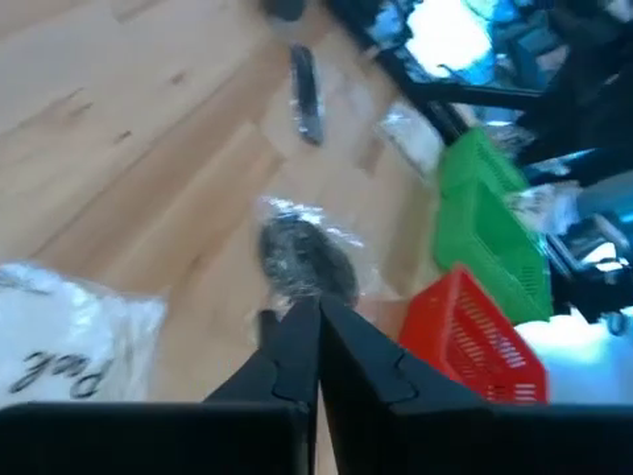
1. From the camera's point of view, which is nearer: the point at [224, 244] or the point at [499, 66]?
point at [224, 244]
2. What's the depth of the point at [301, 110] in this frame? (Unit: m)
0.407
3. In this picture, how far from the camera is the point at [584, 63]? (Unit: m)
0.289
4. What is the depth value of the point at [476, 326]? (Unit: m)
0.416
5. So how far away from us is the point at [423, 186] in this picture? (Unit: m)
0.526
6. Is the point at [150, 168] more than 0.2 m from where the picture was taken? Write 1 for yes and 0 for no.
1
